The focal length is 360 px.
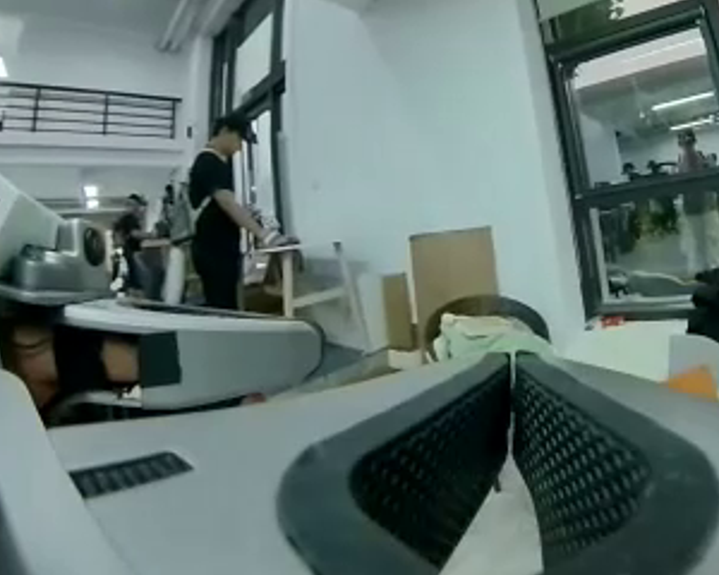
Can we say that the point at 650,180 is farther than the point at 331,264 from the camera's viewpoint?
No

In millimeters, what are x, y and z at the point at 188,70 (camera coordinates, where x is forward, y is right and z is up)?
(5733, -3192, 3345)

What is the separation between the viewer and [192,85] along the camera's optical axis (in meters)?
5.668

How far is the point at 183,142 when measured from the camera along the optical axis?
19.297ft

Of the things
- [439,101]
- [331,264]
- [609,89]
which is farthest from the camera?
[331,264]

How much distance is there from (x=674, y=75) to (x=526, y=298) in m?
1.354

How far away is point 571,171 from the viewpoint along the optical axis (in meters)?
1.550

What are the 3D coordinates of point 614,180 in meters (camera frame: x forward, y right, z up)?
(1.430, 1.236, 0.480)

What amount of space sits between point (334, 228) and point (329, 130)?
0.755m

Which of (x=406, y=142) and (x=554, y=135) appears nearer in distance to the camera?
(x=554, y=135)

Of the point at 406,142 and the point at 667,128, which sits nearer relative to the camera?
the point at 667,128

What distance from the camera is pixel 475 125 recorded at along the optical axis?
1.670 m

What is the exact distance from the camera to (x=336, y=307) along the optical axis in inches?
102.88

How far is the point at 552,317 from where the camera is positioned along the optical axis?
1587 millimetres

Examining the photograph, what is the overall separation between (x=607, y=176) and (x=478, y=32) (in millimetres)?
1057

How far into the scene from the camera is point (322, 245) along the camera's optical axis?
302.5 cm

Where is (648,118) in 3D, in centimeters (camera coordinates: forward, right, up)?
(119.9, 132.9, 75.4)

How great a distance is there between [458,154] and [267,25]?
3.798 meters

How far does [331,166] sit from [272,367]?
2.781 meters

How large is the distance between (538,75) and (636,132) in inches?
23.43

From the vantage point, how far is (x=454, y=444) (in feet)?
0.314

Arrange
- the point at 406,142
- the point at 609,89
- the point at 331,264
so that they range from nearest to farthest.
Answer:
the point at 609,89 < the point at 406,142 < the point at 331,264

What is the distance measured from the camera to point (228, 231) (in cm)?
244.6
